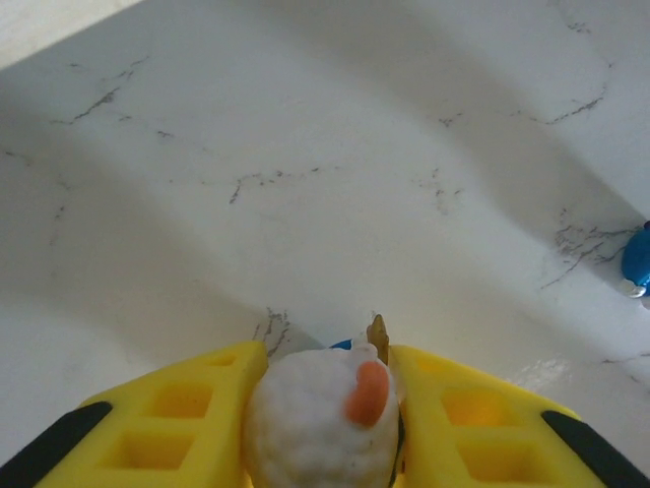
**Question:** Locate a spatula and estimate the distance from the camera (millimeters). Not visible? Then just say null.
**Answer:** null

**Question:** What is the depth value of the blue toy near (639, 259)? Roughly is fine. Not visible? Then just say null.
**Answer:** 105 millimetres

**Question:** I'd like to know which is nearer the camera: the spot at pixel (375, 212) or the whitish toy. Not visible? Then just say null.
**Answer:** The whitish toy

